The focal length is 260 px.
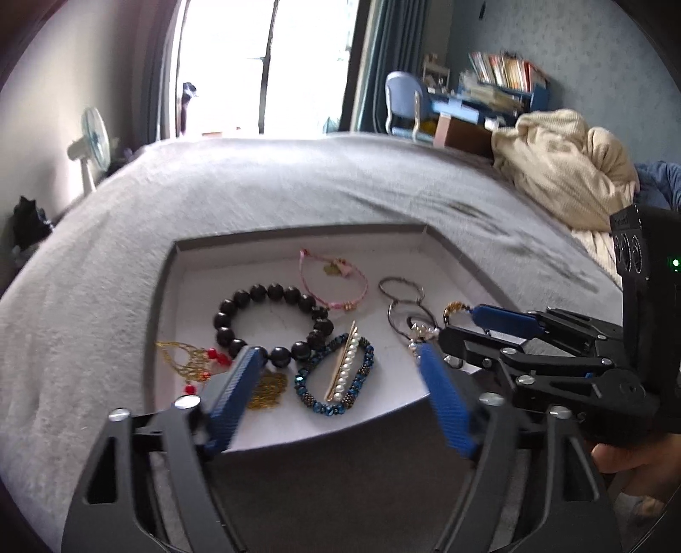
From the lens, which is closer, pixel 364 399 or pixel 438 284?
pixel 364 399

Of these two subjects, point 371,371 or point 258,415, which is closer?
point 258,415

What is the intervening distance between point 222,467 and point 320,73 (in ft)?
8.968

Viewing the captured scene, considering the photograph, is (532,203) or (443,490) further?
(532,203)

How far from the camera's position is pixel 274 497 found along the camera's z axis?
101mm

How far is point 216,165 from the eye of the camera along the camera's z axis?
1.645 feet

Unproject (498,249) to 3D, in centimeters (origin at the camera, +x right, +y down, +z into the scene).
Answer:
(25.9, -5.1, 37.3)

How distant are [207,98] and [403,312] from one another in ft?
9.645

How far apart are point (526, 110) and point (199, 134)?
9.587 ft

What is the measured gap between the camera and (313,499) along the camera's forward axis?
0.104m

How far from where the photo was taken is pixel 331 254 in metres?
0.283

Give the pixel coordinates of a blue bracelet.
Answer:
(301, 380)

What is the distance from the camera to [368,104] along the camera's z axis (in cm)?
188.4

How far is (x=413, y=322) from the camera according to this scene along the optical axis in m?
0.225

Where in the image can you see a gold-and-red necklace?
(191, 362)

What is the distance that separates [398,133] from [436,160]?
0.668 metres

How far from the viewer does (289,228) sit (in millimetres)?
250

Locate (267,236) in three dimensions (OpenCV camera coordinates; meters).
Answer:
(-0.071, -0.044, 0.245)

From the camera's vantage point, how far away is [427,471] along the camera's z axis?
122 mm
